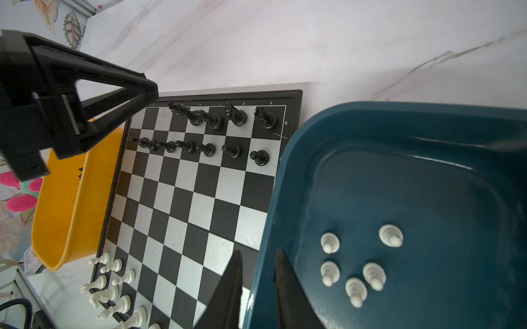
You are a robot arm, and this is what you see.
- If a wipe transition reveals the image starting from the left edge, is the gripper revealed after or before the white pawn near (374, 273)?
- before
- To close the sideways distance to the white pawn, should the arm shift left or right as seen by the wrist camera?
- right
